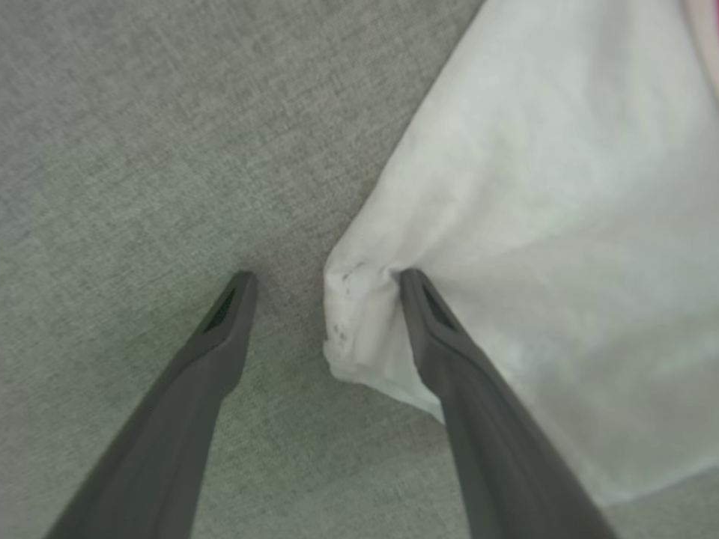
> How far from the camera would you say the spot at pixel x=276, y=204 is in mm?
Maybe 81 millimetres.
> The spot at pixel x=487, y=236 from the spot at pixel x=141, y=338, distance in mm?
About 93 millimetres, straight-line.
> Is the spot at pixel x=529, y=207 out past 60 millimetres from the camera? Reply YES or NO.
YES
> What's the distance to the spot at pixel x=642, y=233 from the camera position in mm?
It's 96 millimetres away.
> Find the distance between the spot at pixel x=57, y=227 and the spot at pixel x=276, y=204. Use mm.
It's about 55 millimetres.
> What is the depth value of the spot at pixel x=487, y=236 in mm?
Around 95 millimetres.
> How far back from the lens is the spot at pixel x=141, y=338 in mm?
90 millimetres or so.
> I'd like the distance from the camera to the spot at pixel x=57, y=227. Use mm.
About 79 millimetres.
